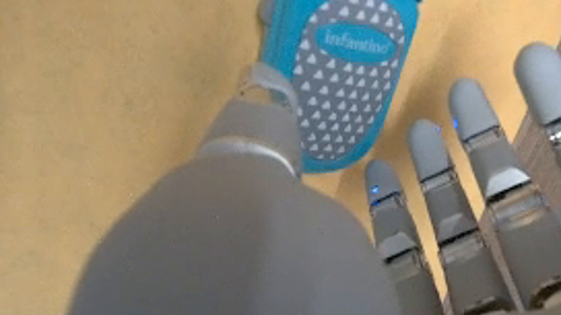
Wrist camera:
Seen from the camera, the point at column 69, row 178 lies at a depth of 20.6 centimeters.
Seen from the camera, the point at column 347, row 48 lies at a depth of 16.6 centimeters.
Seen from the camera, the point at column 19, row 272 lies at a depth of 22.4 centimeters.
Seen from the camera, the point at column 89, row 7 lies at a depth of 17.8 centimeters.
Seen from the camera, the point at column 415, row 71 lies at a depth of 20.5 centimeters.
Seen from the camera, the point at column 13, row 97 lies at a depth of 18.8 centimeters.
